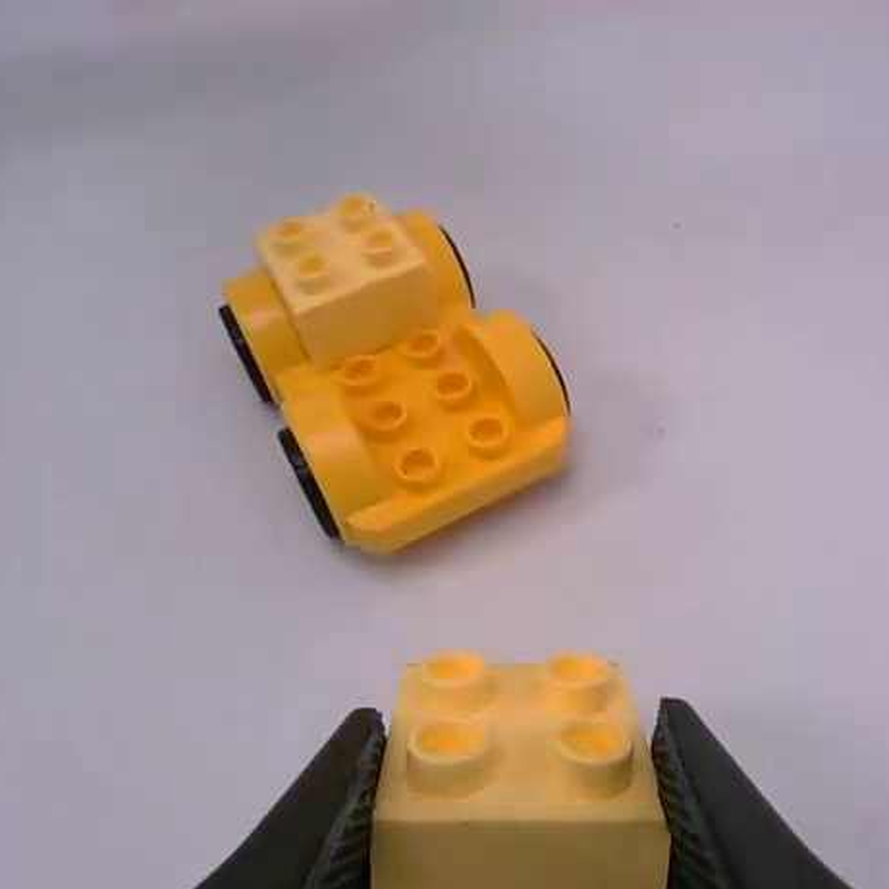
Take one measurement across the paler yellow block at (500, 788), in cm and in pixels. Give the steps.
True size ≈ 2.9 cm
Opposite edges: (378, 788), (654, 788)
Size in the image = 654 - 378 = 276 px
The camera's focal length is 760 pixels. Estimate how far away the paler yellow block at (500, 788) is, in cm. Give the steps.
Distance = focal length * true size / size in the image = 760 * 2.9 / 276 = 8.0 cm
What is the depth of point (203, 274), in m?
0.237
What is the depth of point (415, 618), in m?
0.160
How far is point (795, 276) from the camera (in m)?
0.217
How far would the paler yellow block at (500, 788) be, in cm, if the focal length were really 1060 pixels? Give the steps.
Distance = focal length * true size / size in the image = 1060 * 2.9 / 276 = 11.1 cm
